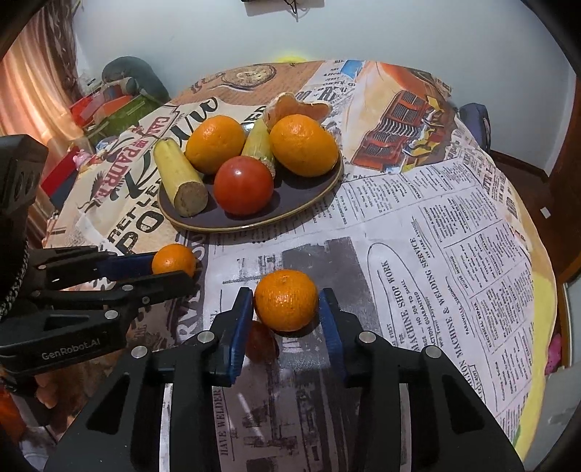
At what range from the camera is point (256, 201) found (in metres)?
0.17

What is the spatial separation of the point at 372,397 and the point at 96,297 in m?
0.12

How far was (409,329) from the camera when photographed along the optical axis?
0.12m

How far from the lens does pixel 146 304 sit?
11.0 centimetres

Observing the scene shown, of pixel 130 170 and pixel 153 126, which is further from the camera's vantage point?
pixel 153 126

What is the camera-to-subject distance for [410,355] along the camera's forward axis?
6.7cm

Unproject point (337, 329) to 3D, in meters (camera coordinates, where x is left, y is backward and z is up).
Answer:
(-0.022, -0.084, -0.036)

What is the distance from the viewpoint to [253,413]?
10.0cm

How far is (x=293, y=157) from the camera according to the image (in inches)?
6.96

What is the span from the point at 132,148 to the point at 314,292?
415 millimetres

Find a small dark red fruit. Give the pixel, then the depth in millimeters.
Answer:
(260, 341), 126 millimeters

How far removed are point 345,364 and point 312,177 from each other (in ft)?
0.55

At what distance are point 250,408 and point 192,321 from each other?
69 millimetres

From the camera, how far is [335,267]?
6.01 inches

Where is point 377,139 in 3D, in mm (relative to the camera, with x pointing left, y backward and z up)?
(-109, -229, 118)

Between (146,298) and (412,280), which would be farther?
(412,280)

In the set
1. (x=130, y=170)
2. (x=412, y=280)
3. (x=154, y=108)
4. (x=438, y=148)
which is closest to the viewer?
(x=412, y=280)

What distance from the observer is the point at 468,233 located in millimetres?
143
